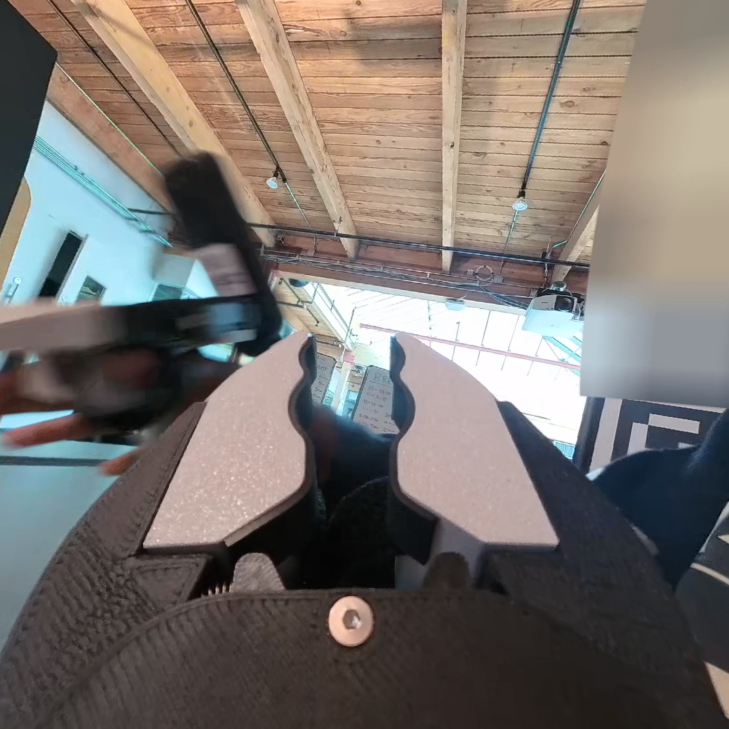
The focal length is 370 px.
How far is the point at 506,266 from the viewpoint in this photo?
14.988 feet

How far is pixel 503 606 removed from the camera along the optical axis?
0.169ft

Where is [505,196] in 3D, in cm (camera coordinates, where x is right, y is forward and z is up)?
(132.3, 357.1, 158.4)

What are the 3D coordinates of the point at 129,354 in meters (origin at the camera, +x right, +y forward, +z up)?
(-0.093, 0.145, 0.004)

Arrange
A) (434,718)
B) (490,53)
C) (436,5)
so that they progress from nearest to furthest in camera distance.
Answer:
1. (434,718)
2. (436,5)
3. (490,53)

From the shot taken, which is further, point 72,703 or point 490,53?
point 490,53

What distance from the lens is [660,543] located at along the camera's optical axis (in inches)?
11.24

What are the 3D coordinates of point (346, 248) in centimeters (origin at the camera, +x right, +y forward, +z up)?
(-23.5, 466.1, 144.2)

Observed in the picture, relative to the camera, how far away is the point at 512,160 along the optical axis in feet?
10.329

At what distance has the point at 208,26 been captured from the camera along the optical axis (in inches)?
107.23

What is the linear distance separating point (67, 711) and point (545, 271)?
4.966 m

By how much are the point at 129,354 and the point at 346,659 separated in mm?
140

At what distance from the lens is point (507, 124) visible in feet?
9.371

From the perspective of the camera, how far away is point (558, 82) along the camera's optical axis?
97.55 inches

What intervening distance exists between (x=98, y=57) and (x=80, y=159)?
137.6 centimetres

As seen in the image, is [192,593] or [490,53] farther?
[490,53]

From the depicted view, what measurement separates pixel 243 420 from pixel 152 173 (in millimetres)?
5740

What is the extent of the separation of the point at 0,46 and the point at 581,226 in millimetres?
3863

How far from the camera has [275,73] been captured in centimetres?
265.2

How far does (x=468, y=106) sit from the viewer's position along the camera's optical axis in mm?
2794

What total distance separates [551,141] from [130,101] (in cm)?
391.1

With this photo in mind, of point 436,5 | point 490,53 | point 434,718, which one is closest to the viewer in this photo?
point 434,718
